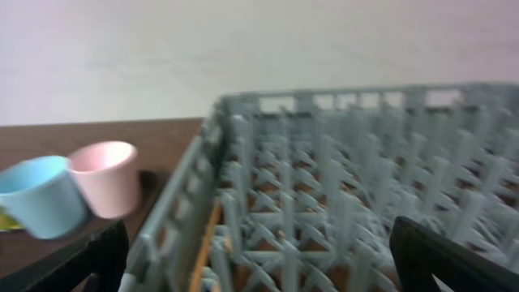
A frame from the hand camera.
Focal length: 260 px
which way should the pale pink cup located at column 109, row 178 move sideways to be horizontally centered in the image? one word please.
right

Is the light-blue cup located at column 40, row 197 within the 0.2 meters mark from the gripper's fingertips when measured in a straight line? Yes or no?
no

